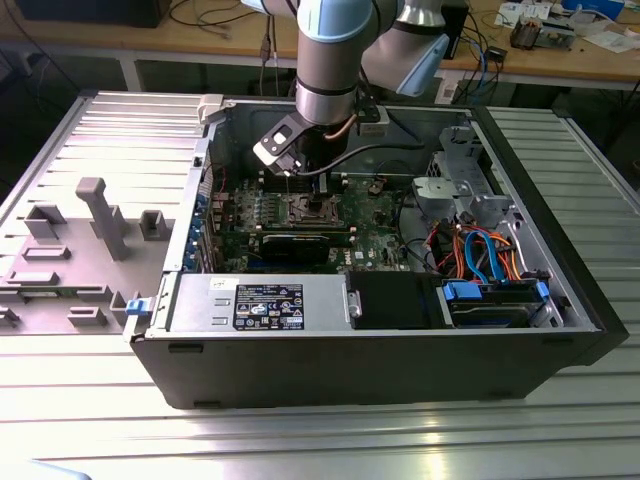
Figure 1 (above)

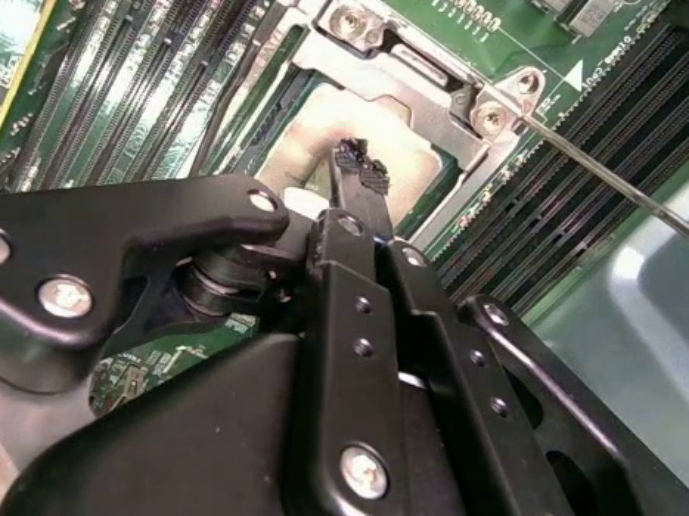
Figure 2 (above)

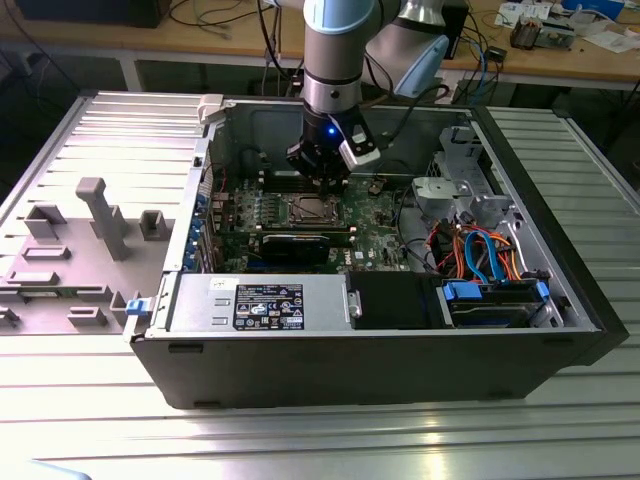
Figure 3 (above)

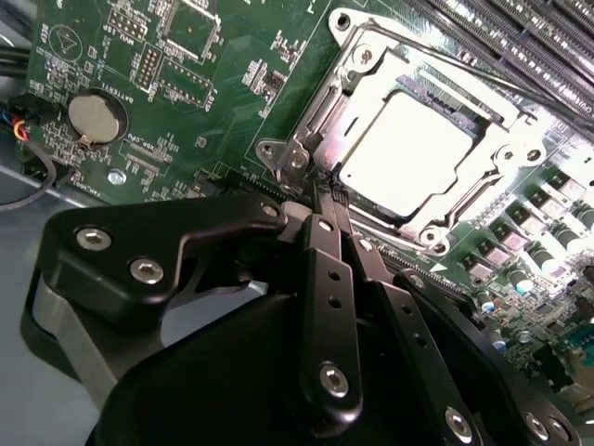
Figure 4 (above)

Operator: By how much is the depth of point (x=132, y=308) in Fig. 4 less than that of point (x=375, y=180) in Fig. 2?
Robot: 8.7cm
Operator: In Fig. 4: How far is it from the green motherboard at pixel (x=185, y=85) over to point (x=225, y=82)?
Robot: 1.6cm
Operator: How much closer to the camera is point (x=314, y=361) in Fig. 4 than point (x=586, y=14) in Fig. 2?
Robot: 7.6cm
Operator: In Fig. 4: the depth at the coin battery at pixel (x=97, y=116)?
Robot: 14.4cm
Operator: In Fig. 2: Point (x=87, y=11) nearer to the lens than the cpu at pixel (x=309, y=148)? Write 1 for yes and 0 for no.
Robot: 1
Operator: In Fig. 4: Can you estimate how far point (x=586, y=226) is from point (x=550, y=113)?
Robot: 5.7cm
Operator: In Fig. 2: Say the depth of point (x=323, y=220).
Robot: 12.3cm
